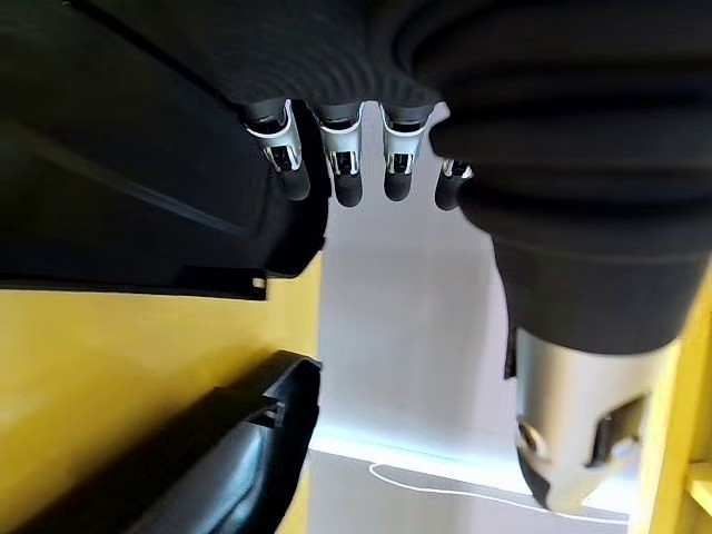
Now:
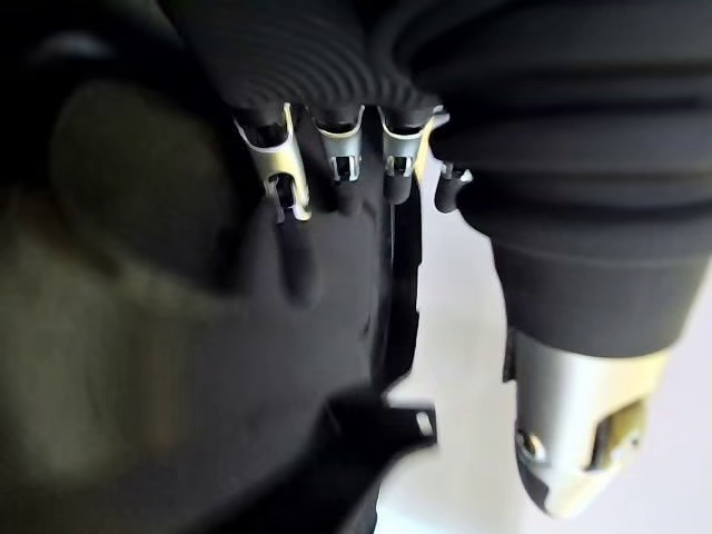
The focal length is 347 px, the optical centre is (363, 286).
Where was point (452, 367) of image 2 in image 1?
[397, 296]
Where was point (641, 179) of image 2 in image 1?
on the gripper
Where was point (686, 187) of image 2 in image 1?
on the gripper
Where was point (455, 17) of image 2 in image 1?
on the gripper
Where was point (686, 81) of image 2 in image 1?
on the gripper
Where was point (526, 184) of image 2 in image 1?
on the gripper
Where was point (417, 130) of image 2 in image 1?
on the gripper
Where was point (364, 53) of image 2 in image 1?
on the gripper
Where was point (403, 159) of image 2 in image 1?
on the gripper
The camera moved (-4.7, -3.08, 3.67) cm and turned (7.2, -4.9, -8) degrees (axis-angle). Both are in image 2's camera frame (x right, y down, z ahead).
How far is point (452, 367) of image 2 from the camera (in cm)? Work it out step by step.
In image 1: (397, 296)
Lens distortion: small
With the camera's turn undone = (397, 296) rotated by (-7.2, 4.9, 8) degrees = (423, 347)
Shift in x = 423 - 452 = -29 px
Pixels from centre = 423 - 363 = 60 px
Depth = (focal length * move right - pixels from centre * move ahead) / shift = (347 * (-4.7) - 60 * 3.67) / (-29) = (-1630.9 - 220.2) / (-29) = -1851.1 / (-29) = 63.8 cm
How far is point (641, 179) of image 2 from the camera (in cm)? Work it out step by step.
In image 1: it moves with the camera, so can't triangulate
Depth: about 5.1 cm
